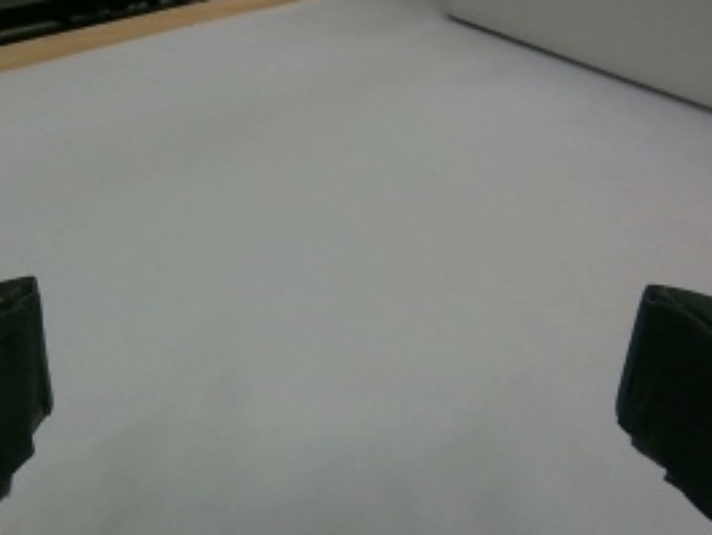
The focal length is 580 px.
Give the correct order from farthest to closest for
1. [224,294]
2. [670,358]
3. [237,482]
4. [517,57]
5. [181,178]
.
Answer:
[517,57] > [181,178] > [224,294] > [237,482] > [670,358]

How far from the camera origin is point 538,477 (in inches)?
7.06

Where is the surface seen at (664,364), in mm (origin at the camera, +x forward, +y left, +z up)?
(88, -43, -14)

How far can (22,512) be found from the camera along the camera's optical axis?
0.482 ft

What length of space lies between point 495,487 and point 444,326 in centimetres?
6.4

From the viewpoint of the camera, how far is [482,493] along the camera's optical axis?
17.2cm

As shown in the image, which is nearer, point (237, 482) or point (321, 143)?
point (237, 482)

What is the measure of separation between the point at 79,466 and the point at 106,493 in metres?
0.013

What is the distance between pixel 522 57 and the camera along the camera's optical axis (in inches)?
16.64

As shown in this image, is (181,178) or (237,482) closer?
(237,482)

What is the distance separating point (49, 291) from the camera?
20.8 centimetres

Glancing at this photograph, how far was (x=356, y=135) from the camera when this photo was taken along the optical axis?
32.1cm

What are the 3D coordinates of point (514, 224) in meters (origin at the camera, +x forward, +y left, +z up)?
(0.275, -0.070, 0.019)

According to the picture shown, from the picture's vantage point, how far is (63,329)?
0.641 ft

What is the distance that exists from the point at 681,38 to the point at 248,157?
0.876 ft

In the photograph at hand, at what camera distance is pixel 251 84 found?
35.7 cm

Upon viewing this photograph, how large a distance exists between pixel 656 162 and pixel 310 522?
10.73 inches
